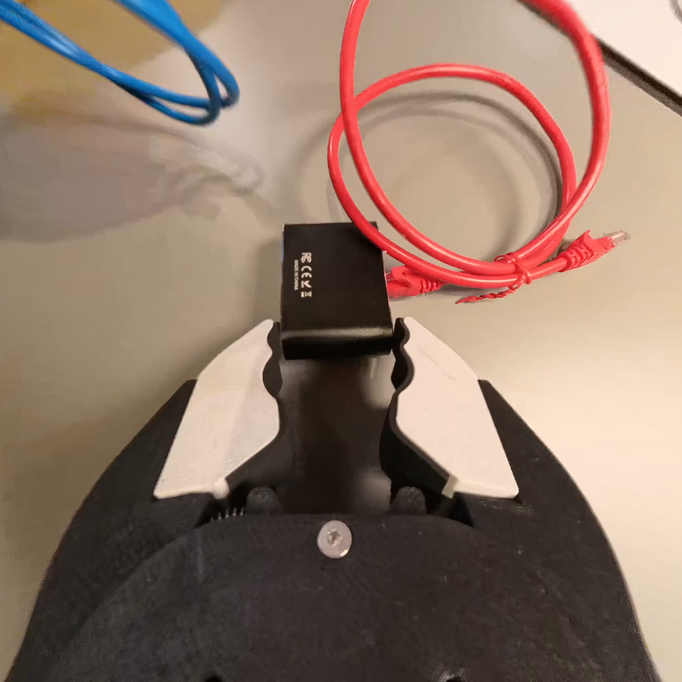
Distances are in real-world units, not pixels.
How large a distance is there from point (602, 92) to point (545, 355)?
127mm

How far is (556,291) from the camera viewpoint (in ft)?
0.505

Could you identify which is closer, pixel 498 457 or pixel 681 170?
pixel 498 457

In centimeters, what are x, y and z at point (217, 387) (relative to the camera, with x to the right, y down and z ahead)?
(-3.8, 1.4, 8.8)

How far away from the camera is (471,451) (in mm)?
69

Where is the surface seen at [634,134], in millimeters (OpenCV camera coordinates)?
(176, -124, 172)

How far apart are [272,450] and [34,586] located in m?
0.182

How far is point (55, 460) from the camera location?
6.24 inches

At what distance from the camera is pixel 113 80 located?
0.161 meters

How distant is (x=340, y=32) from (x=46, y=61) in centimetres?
25.3

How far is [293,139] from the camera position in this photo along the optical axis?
0.198 m

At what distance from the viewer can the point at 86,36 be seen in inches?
9.76

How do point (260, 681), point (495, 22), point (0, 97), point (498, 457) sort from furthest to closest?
point (0, 97), point (495, 22), point (498, 457), point (260, 681)

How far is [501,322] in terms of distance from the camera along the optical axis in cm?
15.3

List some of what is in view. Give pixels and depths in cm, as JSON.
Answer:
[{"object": "switch", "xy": [332, 280], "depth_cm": 13.7}, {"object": "table", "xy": [111, 332], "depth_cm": 17.5}]

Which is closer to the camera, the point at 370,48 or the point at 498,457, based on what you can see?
the point at 498,457

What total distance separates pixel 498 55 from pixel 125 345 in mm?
312

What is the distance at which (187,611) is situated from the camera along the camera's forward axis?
4.2 cm
